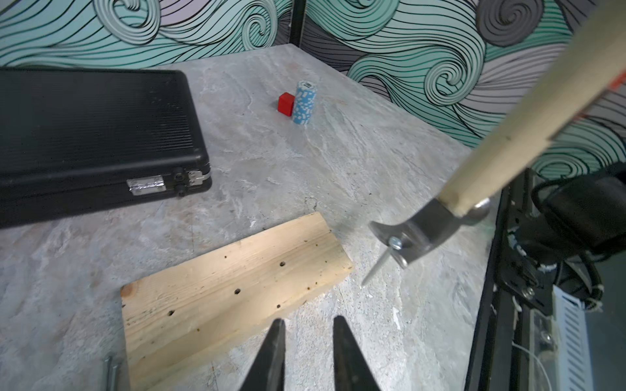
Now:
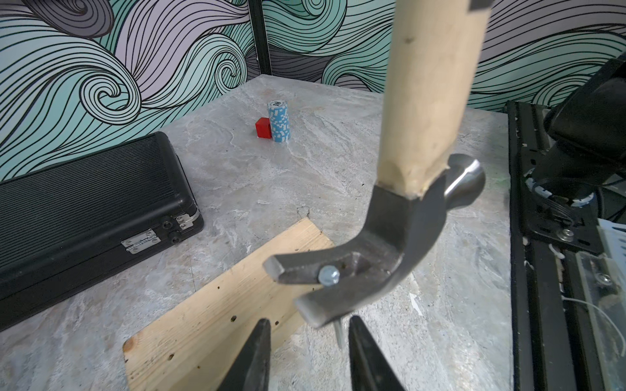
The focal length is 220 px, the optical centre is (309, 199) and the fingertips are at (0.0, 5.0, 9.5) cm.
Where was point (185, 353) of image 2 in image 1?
[185, 312]
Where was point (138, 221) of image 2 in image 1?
[150, 164]
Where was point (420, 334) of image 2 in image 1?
[396, 345]
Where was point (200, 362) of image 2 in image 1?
[200, 325]
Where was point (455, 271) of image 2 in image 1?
[435, 298]
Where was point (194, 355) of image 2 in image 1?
[194, 317]
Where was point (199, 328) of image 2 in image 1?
[202, 292]
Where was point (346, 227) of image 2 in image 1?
[347, 230]
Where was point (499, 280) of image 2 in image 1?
[468, 316]
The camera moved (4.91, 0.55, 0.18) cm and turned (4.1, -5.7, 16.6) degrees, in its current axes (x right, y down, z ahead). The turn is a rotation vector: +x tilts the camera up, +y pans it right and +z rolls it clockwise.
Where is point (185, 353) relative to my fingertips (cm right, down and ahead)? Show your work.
Same point in image 1: (185, 312)
Lens distortion: small
With the camera's turn undone = (185, 312) rotated by (-4.1, 5.7, -16.6) degrees = (246, 355)
Shift in x = 246 − 185 = 61 px
Pixels from centre = 246 − 309 = -63 px
Depth = (focal length × move right − pixels from centre × move ahead) / shift = (220 × 4.91 − (-63) × 0.18) / 61 = (1080.2 − (-11.34)) / 61 = 1091.54 / 61 = 17.9 cm
Right of the camera ≈ -10.2 cm
Down from the camera ≈ 11.8 cm
From the fingertips = (right, down, depth) − fingertips = (-10.2, 11.8, 17.9) − (0.0, 5.0, 9.5) = (-10.2, 6.8, 8.4) cm
Would closing now pinch that exact spot? no
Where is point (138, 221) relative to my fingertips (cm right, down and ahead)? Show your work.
Same point in image 1: (150, 164)
Lens distortion: small
With the camera's turn undone = (150, 164) rotated by (-4.1, 5.7, -16.6) degrees = (180, 222)
Shift in x = 180 − 138 = 42 px
Pixels from centre = 180 − 309 = -129 px
Depth = (focal length × move right − pixels from centre × move ahead) / shift = (220 × 4.91 − (-129) × 0.18) / 42 = (1080.2 − (-23.22)) / 42 = 1103.42 / 42 = 26.3 cm
Right of the camera ≈ -20.6 cm
Down from the camera ≈ 2.5 cm
From the fingertips = (right, down, depth) − fingertips = (-20.6, 2.5, 26.3) − (0.0, 5.0, 9.5) = (-20.6, -2.5, 16.8) cm
Would closing now pinch that exact spot? no
